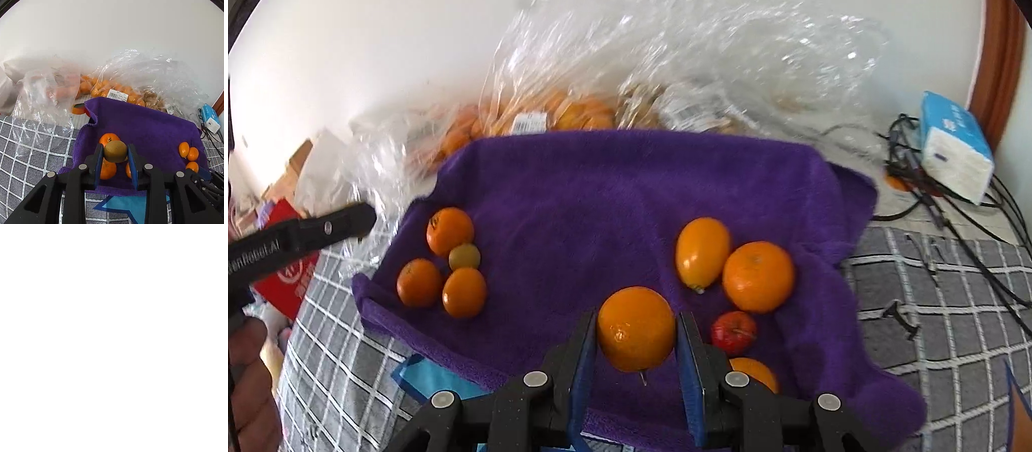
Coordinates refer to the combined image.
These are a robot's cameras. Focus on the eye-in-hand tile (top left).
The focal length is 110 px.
Where along the depth axis is the brown oval kiwi at pixel (115,151), counting from the camera? Answer in cm.
=> roughly 10.3 cm
please estimate depth for the surface at (99,170)
Answer in cm.
=> roughly 7.9 cm
Which is closer to where the photo was taken from, the surface at (121,207) or the surface at (199,85)?
=> the surface at (121,207)
Does the surface at (106,114) lie beyond 10 cm of the camera?
=> yes
Range to the surface at (163,149)? Answer in cm.
=> roughly 22.8 cm
what depth is the surface at (101,54) at
Answer in cm.
=> roughly 31.2 cm
Estimate the distance between the camera and the surface at (79,69). Answer in cm.
=> roughly 33.8 cm
